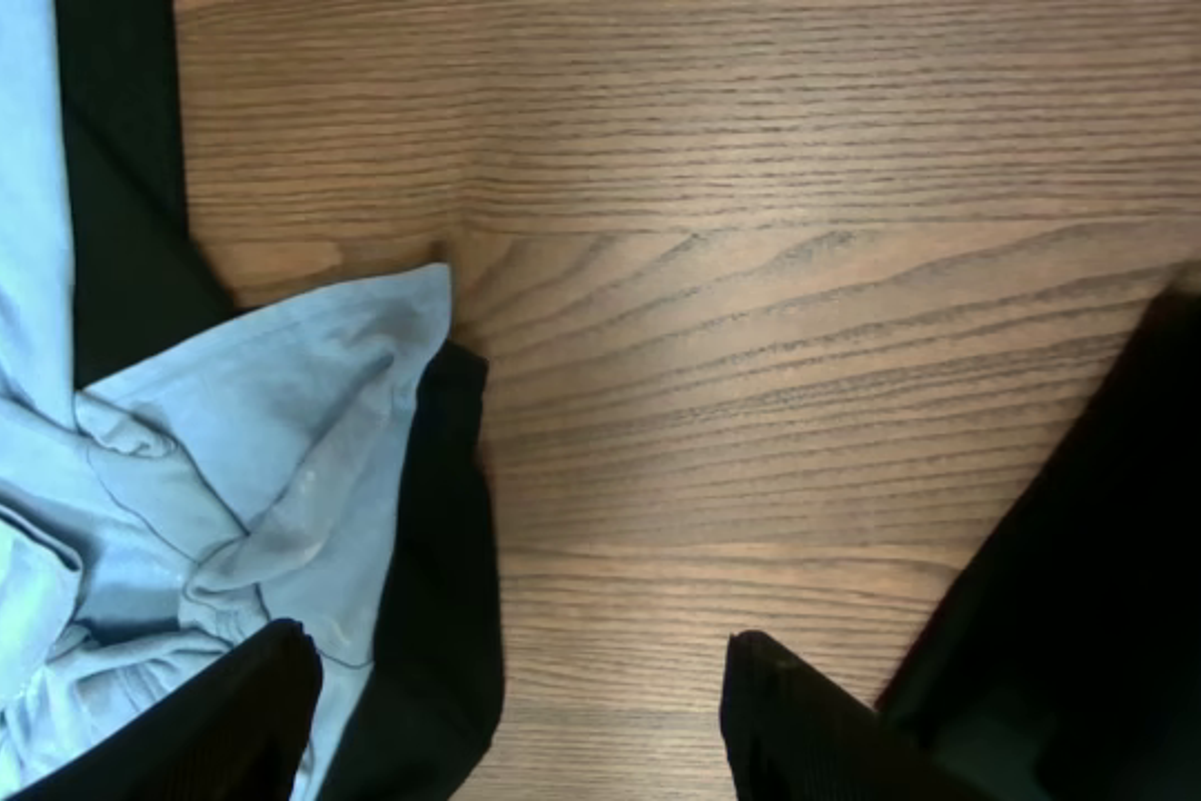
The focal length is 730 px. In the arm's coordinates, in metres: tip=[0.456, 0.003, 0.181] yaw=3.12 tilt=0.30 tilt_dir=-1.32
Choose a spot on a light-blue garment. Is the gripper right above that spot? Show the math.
Light-blue garment: at (65, 535)
Where the gripper would land: (559, 410)
Offset right in the picture ≈ -0.196 m
Offset up in the picture ≈ -0.051 m
Picture right, in the arm's axes = (cos(yaw), sin(yaw)) = (cos(3.12), sin(3.12)) = (-1.000, 0.022)
Picture up, in the arm's axes = (-sin(yaw), cos(yaw)) = (-0.022, -1.000)
Move = offset right × picture right + offset up × picture up = -0.196 × (-1.000, 0.022) + (-0.051) × (-0.022, -1.000) = (0.197, 0.047) m
Goal = tip + move = (0.456, 0.003) + (0.197, 0.047) = (0.653, 0.050) m
Distance to move = √(0.197² + 0.047²) = 0.203 m
Lined up (within 0.02 m)? 0.203 ≥ 0.02, so no
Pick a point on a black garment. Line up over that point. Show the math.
Black garment: at (150, 297)
Where the gripper would land: (559, 410)
Offset right in the picture ≈ -0.152 m
Offset up in the picture ≈ 0.043 m
Picture right, in the arm's axes = (cos(yaw), sin(yaw)) = (cos(3.12), sin(3.12)) = (-1.000, 0.022)
Picture up, in the arm's axes = (-sin(yaw), cos(yaw)) = (-0.022, -1.000)
Move = offset right × picture right + offset up × picture up = -0.152 × (-1.000, 0.022) + 0.043 × (-0.022, -1.000) = (0.151, -0.046) m
Goal = tip + move = (0.456, 0.003) + (0.151, -0.046) = (0.607, -0.043) m
Distance to move = √(0.151² + (-0.046)²) = 0.158 m
Lined up before moving (within 0.02 m)? 0.158 ≥ 0.02, so no
